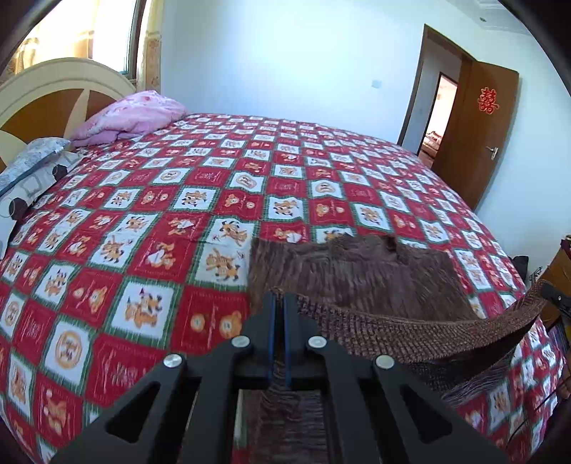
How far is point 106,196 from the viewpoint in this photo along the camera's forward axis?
389 mm

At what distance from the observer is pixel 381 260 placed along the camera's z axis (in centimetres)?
32.2

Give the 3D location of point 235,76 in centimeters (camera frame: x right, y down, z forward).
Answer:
(-39.8, -150.4, 152.2)

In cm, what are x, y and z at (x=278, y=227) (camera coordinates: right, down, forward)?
(0.0, -2.6, 38.5)

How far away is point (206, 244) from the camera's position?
321 millimetres

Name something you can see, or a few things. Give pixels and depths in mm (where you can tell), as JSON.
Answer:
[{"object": "pink pillow", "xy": [132, 118], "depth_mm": 698}, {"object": "headboard", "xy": [54, 86]}, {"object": "brown knitted garment", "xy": [357, 275], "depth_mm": 290}, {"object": "red patterned bedspread", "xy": [143, 214], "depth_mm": 356}, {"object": "brown door", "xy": [482, 132]}, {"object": "grey patterned pillow", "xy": [32, 161]}]

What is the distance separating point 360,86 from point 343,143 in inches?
53.56

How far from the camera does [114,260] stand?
0.262m

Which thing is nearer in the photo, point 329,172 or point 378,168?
point 329,172

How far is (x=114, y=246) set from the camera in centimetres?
28.1

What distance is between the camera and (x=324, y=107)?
69.29 inches

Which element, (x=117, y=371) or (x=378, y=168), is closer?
(x=117, y=371)

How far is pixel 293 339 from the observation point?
0.254 ft

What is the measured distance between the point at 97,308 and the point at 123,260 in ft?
0.290

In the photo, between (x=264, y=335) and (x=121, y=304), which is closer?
(x=264, y=335)

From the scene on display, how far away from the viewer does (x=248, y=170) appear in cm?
53.8

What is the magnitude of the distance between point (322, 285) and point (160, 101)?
50.63 inches

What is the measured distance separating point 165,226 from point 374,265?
0.347 m
